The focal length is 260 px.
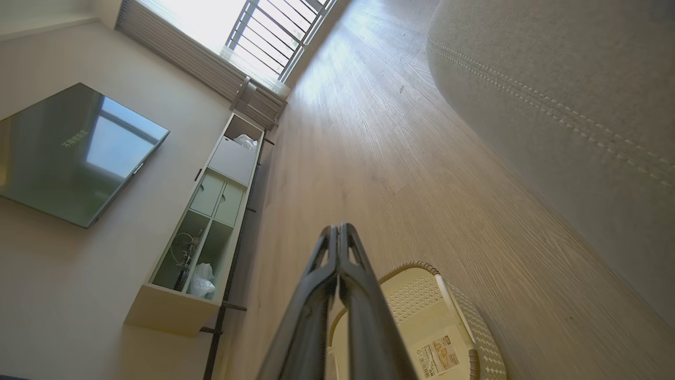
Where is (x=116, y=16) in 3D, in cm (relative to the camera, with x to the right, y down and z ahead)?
(-232.4, -181.7, 264.5)

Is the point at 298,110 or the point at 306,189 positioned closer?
the point at 306,189

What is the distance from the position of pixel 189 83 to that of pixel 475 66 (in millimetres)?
3445

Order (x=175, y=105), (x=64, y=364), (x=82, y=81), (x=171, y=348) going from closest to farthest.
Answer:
1. (x=64, y=364)
2. (x=171, y=348)
3. (x=82, y=81)
4. (x=175, y=105)

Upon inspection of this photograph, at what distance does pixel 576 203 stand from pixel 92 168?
2180 millimetres

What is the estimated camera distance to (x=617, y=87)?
0.460 feet

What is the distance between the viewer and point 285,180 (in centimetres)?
187.9

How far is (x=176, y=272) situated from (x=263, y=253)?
0.46 metres

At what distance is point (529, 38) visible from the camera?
0.20 meters

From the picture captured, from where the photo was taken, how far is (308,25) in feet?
10.23

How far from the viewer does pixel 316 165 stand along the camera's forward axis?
1.52 meters

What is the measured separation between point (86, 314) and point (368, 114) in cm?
165.7

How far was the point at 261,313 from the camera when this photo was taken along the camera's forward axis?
4.034 feet

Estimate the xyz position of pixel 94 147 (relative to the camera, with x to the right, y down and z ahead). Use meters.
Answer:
(-1.580, -0.267, 1.658)

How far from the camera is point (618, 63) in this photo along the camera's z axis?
0.14 metres

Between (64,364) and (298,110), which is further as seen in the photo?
(298,110)

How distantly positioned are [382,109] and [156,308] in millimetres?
1400

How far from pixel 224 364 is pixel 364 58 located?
6.313 ft

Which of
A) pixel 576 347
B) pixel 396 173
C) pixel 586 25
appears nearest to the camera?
pixel 586 25

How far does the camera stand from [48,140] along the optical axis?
1498 millimetres

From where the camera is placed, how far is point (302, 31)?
315.3cm

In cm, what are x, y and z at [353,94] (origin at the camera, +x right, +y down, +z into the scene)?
(9.9, -55.1, 152.7)

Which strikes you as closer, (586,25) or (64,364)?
(586,25)
